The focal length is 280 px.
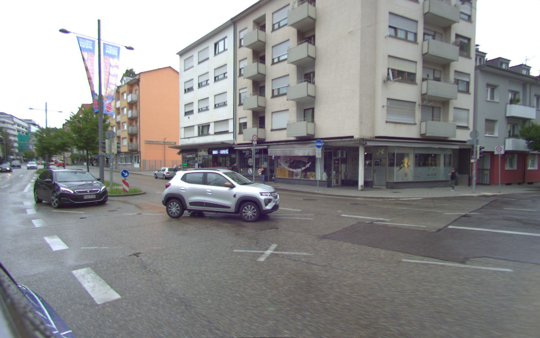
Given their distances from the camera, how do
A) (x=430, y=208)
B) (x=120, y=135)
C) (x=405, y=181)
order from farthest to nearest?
(x=120, y=135) → (x=405, y=181) → (x=430, y=208)

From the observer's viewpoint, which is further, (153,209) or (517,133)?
(517,133)

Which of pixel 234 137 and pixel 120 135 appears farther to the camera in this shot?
pixel 120 135

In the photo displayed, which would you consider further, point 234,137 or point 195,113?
point 195,113

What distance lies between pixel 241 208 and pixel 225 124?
950 inches

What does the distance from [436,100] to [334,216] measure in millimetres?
18371

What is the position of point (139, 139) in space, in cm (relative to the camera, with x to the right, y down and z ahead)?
(-2284, -507, 5084)

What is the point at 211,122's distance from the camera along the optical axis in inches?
1290

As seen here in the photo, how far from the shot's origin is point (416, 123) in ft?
67.3

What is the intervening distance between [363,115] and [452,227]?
1285 cm

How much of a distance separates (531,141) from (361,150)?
50.2 feet

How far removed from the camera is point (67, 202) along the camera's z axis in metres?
10.6

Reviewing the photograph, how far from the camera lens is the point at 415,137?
2057 centimetres

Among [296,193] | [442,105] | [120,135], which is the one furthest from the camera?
[120,135]

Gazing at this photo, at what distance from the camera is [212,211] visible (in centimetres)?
820

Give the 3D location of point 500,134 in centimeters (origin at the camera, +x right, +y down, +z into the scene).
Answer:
(2102, -291, 2517)

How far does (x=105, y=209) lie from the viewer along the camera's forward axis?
34.8 feet

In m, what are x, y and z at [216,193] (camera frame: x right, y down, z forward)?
(-1.42, 0.73, 8.16)

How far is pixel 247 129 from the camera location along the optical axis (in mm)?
27761

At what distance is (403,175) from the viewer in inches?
819

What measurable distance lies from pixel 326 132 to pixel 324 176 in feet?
10.7

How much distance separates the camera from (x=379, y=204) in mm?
12614

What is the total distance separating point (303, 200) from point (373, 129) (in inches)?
358
